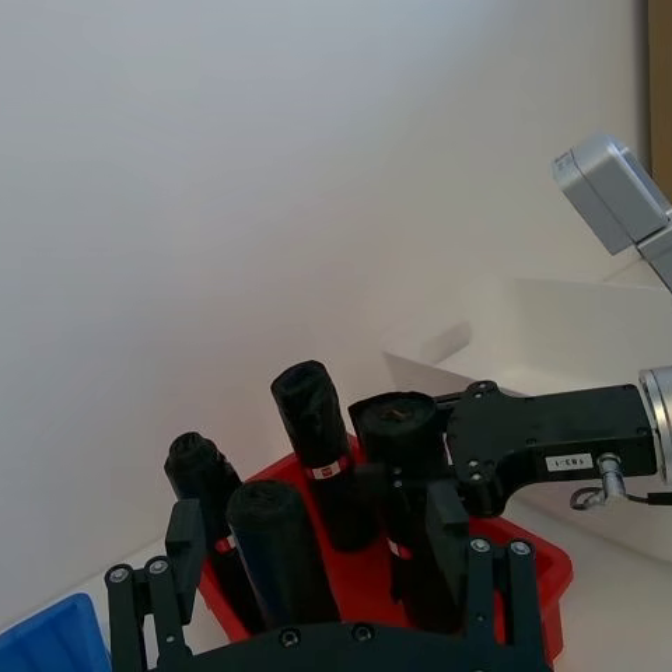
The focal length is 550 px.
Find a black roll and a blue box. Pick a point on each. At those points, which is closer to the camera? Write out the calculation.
Black roll: pixel (269, 521), depth ≈ 27.2 cm
Blue box: pixel (60, 640), depth ≈ 38.9 cm
Depths: 27.2 < 38.9
Closer: black roll
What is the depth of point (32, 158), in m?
0.43
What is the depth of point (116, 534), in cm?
52.4
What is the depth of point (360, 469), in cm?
32.4
